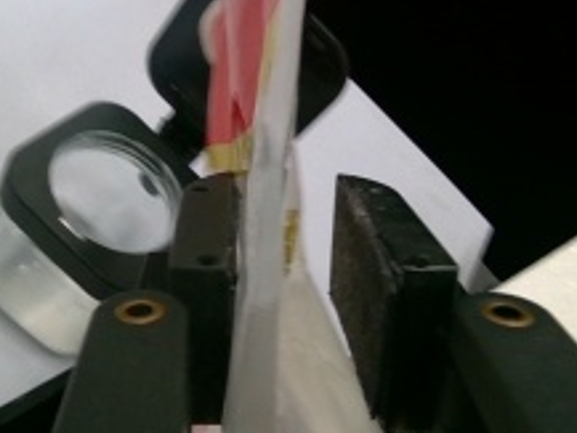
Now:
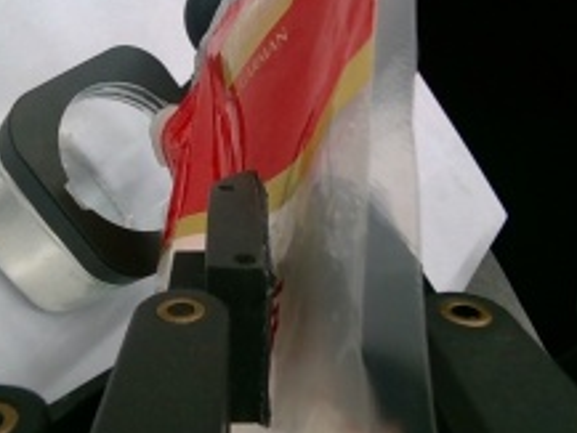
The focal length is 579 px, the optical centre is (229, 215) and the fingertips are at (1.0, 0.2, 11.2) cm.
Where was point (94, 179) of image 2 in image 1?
[89, 231]
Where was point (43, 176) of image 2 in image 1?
[41, 213]
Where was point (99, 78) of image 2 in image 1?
[80, 128]
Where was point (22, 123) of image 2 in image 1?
[15, 171]
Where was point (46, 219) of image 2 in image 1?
[48, 253]
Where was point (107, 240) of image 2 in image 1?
[107, 262]
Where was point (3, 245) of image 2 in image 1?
[14, 296]
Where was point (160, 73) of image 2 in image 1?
[134, 121]
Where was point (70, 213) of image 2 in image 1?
[70, 244]
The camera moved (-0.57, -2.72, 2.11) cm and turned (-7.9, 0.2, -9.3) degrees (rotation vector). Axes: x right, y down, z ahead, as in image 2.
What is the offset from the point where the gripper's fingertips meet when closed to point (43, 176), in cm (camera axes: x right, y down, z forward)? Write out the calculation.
Match in image 1: (41, 213)
Lens distortion: small
Without the rotation = (41, 213) rotated by (7.9, -0.2, 9.3) degrees = (46, 102)
Disparity in y = 102 − 176 = -74 px
Pixels from centre = 102 − 215 = -113 px
Depth = (focal length × move down − pixels from centre × move ahead) / disparity = (579 × (-2.72) − (-113) × 2.11) / (-74) = (-1574.88 − (-238.43)) / (-74) = -1336.45 / (-74) = 18.1 cm
Right of the camera = (x − centre x) × depth / focal length = (43 − 229) × 18.1 / 579 = -5.8 cm
Down from the camera = (y − centre y) × depth / focal length = (176 − 215) × 18.1 / 579 = -1.2 cm
Offset = (right, down, depth) − fingertips = (-5.8, -1.2, 18.1) − (1.0, 0.2, 11.2) = (-6.8, -1.4, 6.9) cm
Between the fingers? no
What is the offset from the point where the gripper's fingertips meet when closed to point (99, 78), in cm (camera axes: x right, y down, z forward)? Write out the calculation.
Match in image 1: (80, 128)
Lens distortion: small
Without the rotation = (80, 128) rotated by (7.9, -0.2, 9.3) degrees = (96, 20)
Disparity in y = 20 − 78 = -58 px
Pixels from centre = 20 − 215 = -195 px
Depth = (focal length × move down − pixels from centre × move ahead) / disparity = (579 × (-2.72) − (-195) × 2.11) / (-58) = (-1574.88 − (-411.45)) / (-58) = -1163.43 / (-58) = 20.1 cm
Right of the camera = (x − centre x) × depth / focal length = (99 − 229) × 20.1 / 579 = -4.5 cm
Down from the camera = (y − centre y) × depth / focal length = (78 − 215) × 20.1 / 579 = -4.8 cm
Offset = (right, down, depth) − fingertips = (-4.5, -4.8, 20.1) − (1.0, 0.2, 11.2) = (-5.5, -5.0, 8.9) cm
Between the fingers? no
